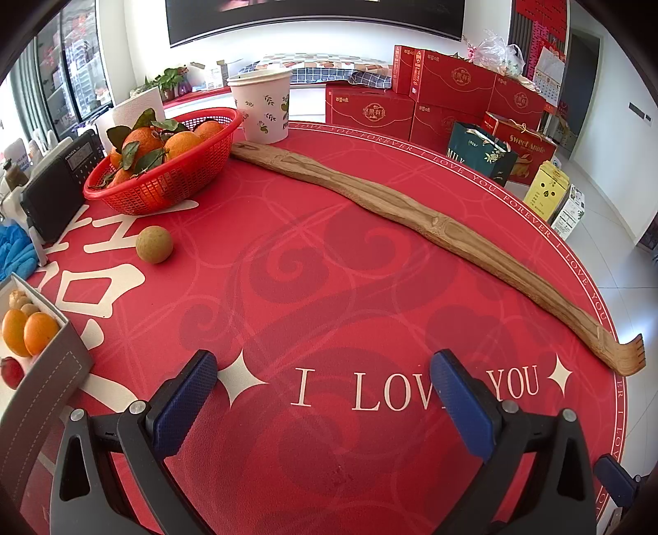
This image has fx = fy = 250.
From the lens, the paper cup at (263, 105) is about 8.0in away.
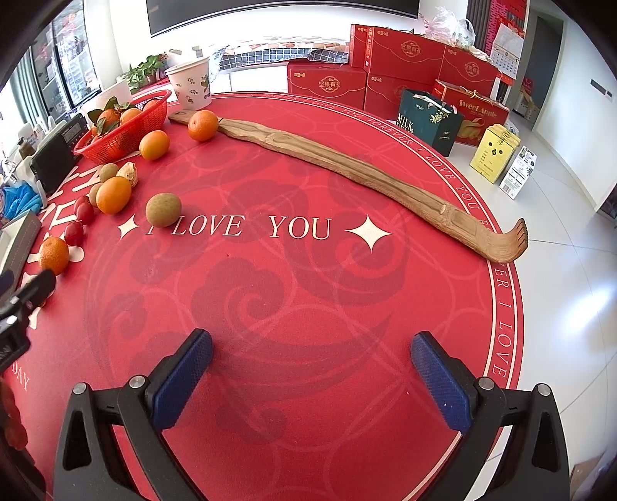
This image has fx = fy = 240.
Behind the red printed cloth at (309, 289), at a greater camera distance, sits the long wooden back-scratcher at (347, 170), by 1.7in.
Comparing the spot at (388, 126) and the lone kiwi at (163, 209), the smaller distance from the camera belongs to the lone kiwi at (163, 209).
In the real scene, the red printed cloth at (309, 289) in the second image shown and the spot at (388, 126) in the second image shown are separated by 8.8in, point to point.
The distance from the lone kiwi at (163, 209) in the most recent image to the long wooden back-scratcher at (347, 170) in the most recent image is 5.4in.
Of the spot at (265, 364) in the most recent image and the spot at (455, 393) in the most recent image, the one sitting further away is the spot at (265, 364) in the most recent image.
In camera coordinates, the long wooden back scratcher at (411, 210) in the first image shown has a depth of 6.4in.
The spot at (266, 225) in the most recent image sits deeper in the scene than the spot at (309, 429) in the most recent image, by 2.4in.
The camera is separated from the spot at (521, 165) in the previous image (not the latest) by 36.1in.
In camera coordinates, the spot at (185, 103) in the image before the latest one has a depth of 42.0in.
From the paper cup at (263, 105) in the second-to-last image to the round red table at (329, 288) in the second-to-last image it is 8.0in.
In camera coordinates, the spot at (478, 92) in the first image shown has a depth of 30.4in.
